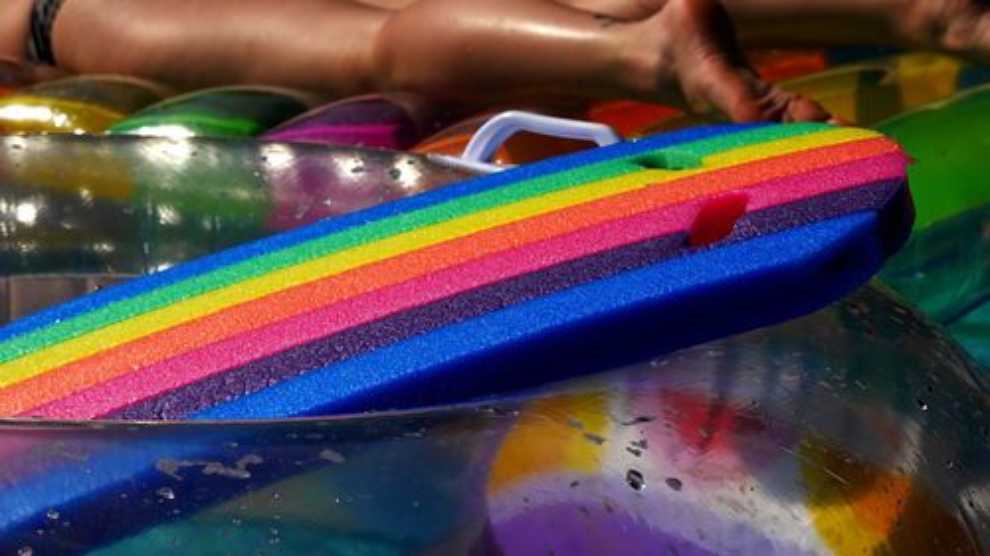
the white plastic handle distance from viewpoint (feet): 5.4
